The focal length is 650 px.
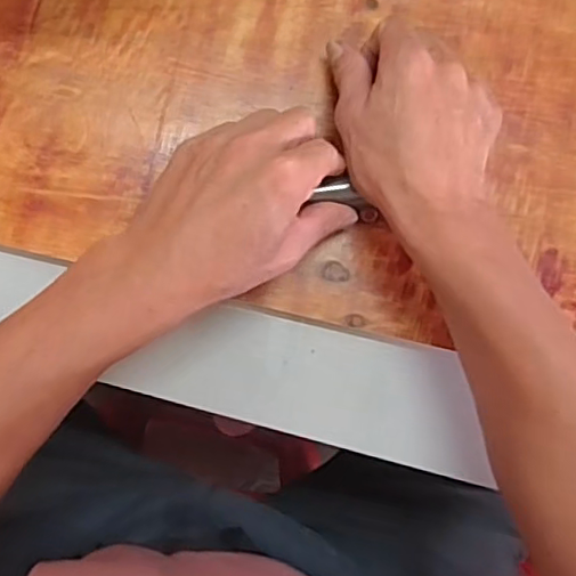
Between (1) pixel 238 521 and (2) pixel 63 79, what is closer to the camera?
(2) pixel 63 79

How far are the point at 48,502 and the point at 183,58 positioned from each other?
36.1 cm

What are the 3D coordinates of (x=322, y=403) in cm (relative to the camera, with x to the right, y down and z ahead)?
(2.0, 6.9, 42.7)

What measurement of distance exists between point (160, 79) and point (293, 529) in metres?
0.349

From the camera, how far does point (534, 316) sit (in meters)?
0.346

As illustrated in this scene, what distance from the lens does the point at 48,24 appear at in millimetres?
400

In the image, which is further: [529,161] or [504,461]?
[529,161]

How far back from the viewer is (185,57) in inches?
16.20

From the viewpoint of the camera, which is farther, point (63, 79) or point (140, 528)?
point (140, 528)

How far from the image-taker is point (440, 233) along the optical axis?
357 mm

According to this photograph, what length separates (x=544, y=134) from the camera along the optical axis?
0.437 m

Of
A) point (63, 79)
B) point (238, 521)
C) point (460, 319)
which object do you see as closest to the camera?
point (460, 319)

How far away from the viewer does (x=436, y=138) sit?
1.180 ft

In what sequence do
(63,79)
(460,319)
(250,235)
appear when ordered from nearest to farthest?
(250,235), (460,319), (63,79)

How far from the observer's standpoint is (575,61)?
0.441 metres

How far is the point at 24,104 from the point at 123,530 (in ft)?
1.074

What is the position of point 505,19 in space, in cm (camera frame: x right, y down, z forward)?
(14.8, -18.2, 43.9)

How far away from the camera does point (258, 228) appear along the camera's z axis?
326 mm

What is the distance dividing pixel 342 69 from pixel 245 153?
0.356 feet

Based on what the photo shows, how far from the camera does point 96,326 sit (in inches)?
12.41

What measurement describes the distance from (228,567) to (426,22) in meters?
0.363

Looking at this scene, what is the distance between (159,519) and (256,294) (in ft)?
0.707

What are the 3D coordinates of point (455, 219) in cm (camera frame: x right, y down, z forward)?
(8.9, -3.8, 35.9)
